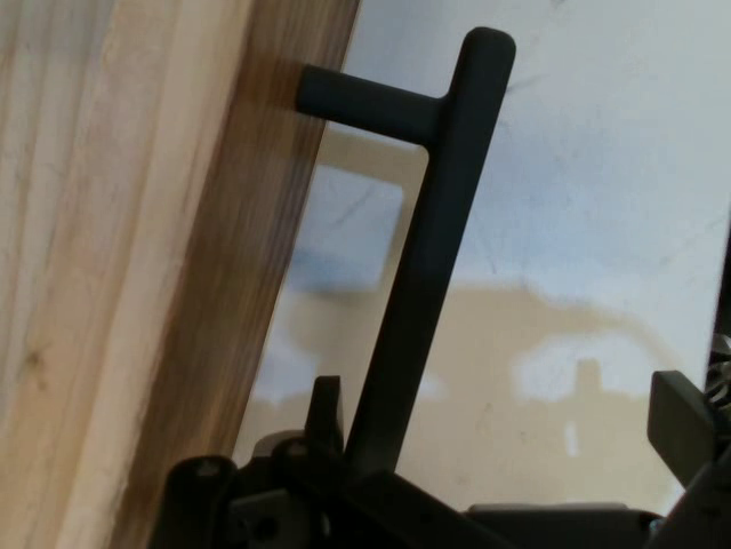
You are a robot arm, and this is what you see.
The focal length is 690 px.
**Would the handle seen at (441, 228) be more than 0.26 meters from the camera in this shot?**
Nope.

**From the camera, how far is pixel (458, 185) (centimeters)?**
17 centimeters.

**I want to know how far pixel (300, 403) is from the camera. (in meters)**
0.26 meters.

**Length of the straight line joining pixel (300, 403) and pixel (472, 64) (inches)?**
6 inches.

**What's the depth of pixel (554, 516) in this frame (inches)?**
4 inches.

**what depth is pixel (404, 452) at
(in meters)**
0.26 meters.

